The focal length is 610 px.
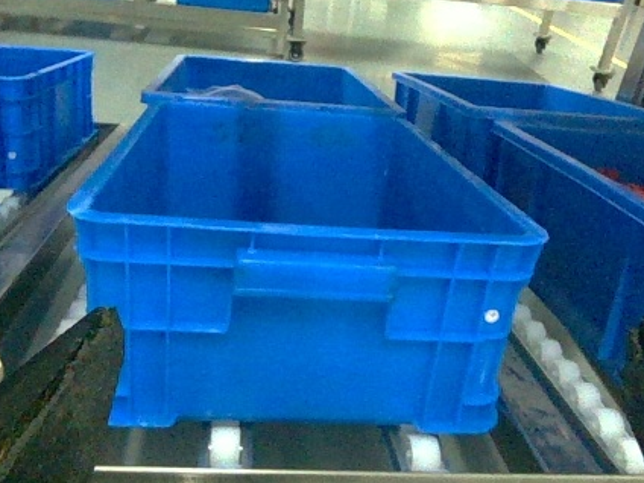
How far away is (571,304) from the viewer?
2.145ft

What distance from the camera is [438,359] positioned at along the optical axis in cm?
44.7

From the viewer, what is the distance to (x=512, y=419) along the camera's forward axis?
486 mm

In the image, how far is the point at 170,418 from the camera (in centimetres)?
44.3

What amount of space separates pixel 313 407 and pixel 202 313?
115mm

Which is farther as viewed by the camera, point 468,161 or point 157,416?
point 468,161

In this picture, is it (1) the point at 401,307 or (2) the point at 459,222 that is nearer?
(1) the point at 401,307

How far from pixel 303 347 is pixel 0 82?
615mm

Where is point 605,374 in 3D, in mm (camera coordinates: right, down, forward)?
(271, 128, 601)

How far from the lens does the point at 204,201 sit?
2.687 feet

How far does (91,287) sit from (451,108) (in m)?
0.69

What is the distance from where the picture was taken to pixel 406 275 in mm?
415

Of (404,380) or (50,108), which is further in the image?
(50,108)

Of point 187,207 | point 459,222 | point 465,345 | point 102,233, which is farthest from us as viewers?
point 187,207

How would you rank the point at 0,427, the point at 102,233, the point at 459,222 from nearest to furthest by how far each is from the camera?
the point at 0,427 → the point at 102,233 → the point at 459,222

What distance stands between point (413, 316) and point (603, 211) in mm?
276

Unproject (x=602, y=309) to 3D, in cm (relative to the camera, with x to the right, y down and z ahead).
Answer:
(26.8, 6.5, 59.8)

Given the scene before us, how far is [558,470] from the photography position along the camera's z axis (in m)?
0.44

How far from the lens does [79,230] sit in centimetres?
37.4

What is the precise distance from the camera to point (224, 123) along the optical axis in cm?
79.1

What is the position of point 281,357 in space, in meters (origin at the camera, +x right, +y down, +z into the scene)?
(-0.029, 0.082, 0.434)

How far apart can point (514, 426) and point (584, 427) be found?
8.9 centimetres

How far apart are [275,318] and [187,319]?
6.0 cm
